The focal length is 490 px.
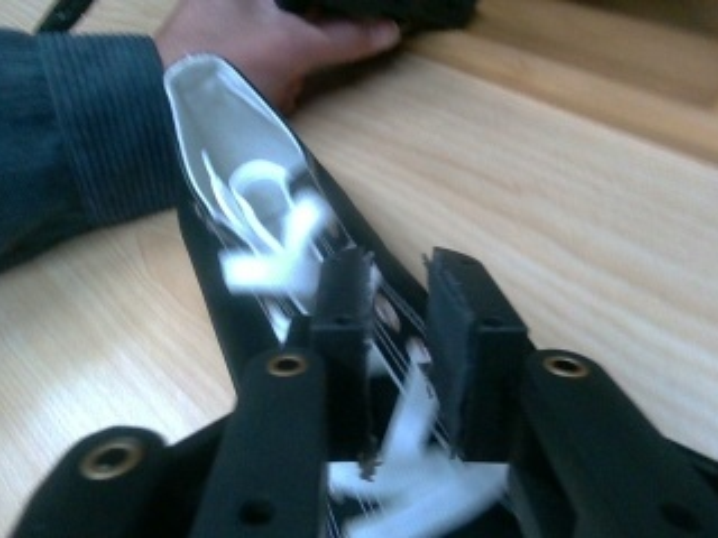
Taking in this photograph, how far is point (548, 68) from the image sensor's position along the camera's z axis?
0.855 feet

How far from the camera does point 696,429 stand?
0.17m

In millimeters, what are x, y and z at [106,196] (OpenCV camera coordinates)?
(-118, -34, 226)

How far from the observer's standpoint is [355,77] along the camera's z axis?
29.5cm

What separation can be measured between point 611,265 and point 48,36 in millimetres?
257

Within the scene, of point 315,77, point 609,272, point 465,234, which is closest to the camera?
point 609,272

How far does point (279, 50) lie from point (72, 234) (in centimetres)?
14.3

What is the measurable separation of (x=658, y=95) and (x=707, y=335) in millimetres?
127

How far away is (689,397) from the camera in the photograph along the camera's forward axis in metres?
0.17

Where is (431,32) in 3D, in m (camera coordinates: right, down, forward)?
(0.043, -0.141, 0.290)

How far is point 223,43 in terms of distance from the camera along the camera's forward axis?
0.726 ft

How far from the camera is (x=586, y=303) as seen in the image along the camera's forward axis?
0.20 metres

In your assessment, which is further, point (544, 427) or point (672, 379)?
point (672, 379)

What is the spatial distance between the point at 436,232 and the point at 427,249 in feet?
0.04

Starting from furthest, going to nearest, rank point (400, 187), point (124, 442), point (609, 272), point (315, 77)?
1. point (315, 77)
2. point (400, 187)
3. point (609, 272)
4. point (124, 442)

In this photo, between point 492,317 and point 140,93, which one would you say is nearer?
point 492,317

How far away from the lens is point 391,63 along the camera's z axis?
0.974 feet

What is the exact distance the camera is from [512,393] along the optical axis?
7.8cm

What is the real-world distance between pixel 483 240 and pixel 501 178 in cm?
3.8

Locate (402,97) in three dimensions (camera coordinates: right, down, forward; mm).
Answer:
(25, -98, 279)

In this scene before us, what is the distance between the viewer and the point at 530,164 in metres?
0.24

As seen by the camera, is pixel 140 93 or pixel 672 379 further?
pixel 140 93

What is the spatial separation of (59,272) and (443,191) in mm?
201
